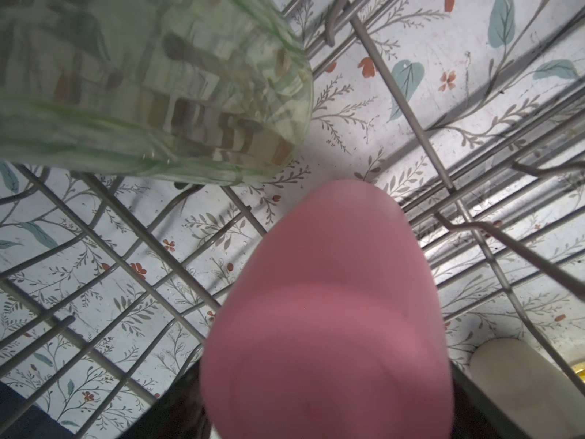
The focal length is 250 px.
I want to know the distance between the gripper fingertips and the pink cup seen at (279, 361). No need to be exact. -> 5 centimetres
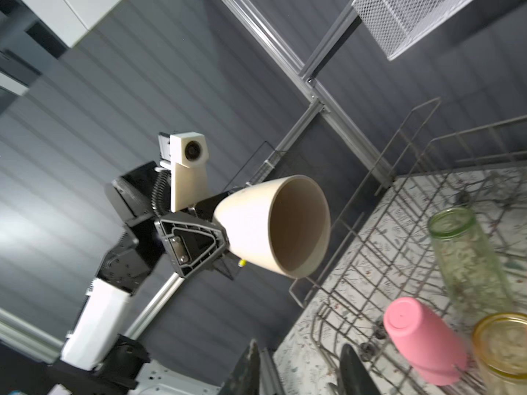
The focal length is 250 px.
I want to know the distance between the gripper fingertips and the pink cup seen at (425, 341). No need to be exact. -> 30 centimetres
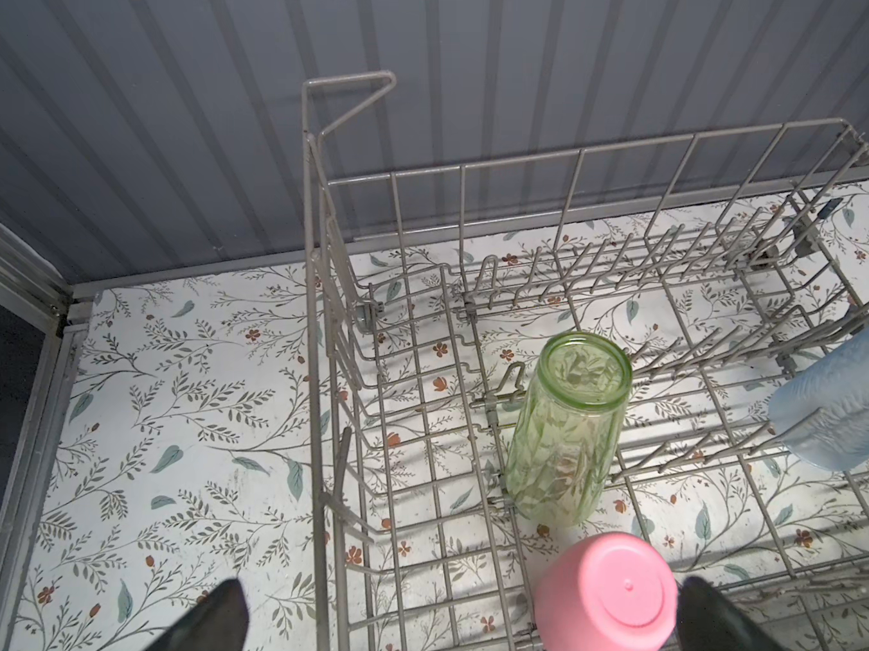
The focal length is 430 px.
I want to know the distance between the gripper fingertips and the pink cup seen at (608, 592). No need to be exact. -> 19 centimetres
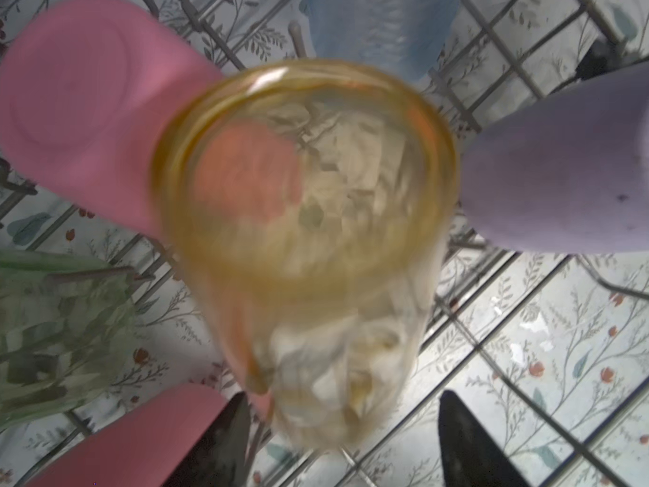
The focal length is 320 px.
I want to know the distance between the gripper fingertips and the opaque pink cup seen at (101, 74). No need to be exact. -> 12 centimetres
